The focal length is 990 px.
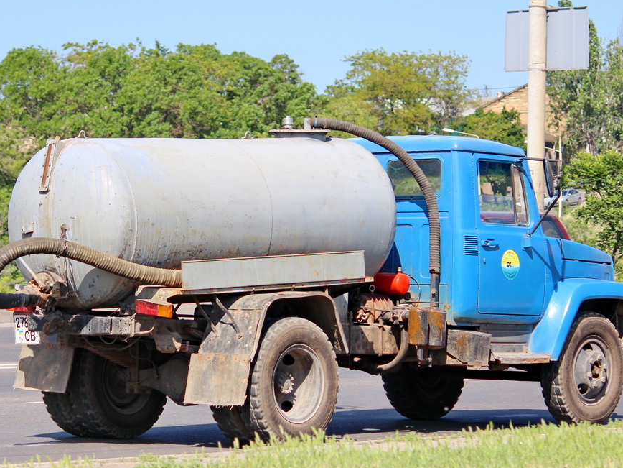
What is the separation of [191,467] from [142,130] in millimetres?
44780

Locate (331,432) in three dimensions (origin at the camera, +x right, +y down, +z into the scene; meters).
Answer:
(0.18, 1.78, 8.89)

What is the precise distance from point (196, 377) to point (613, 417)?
511 centimetres

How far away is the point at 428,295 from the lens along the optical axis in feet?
28.4

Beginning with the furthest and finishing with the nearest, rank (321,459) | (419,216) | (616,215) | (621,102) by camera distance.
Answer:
(621,102) > (616,215) > (419,216) > (321,459)

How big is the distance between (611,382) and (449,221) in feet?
7.76

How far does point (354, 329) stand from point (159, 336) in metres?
1.89

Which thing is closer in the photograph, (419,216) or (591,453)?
(591,453)

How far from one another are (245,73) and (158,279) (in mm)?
53990

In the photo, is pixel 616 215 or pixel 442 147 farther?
pixel 616 215

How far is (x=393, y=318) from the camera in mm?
8440

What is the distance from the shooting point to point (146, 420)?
852cm

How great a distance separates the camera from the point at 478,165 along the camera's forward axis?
347 inches

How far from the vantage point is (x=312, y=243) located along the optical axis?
7.76 meters

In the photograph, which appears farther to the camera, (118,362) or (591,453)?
(118,362)

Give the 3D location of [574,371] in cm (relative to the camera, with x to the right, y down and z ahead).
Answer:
(242, 126, 908)

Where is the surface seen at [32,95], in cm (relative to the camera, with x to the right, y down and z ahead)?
(-1240, -616, 4421)

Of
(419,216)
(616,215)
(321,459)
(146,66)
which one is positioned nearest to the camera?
(321,459)

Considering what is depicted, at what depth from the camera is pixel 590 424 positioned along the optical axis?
8.68 meters

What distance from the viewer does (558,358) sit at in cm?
898

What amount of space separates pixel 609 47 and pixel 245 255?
245ft

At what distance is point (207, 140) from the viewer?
776 cm

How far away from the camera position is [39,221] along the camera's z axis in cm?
718
